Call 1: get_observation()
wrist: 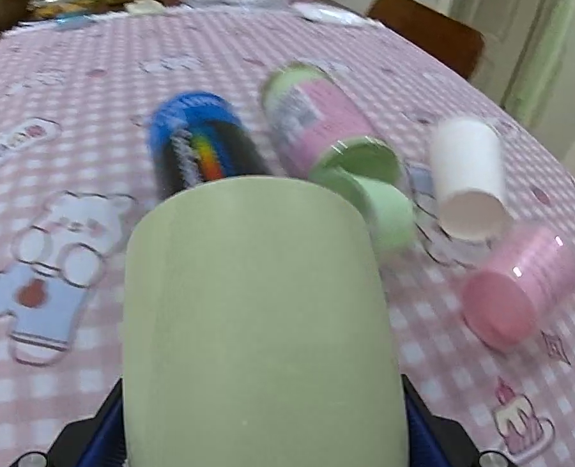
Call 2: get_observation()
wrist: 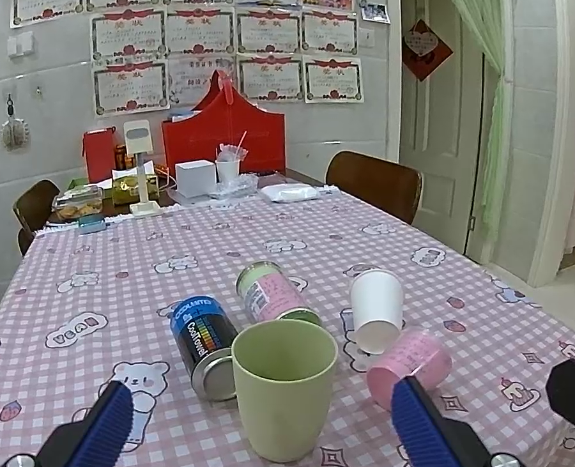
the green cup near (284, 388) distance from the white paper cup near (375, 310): 0.21 meters
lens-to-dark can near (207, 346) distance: 0.35 meters
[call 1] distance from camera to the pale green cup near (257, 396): 0.07 meters
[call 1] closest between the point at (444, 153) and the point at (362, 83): the point at (444, 153)
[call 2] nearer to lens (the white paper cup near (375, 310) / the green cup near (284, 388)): the green cup
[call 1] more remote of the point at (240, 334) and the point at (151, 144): the point at (151, 144)
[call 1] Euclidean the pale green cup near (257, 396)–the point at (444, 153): 0.27 meters
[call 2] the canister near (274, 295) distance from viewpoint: 0.43 meters
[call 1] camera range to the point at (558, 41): 1.60 meters
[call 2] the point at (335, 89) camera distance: 1.61 meters
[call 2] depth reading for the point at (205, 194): 1.09 meters
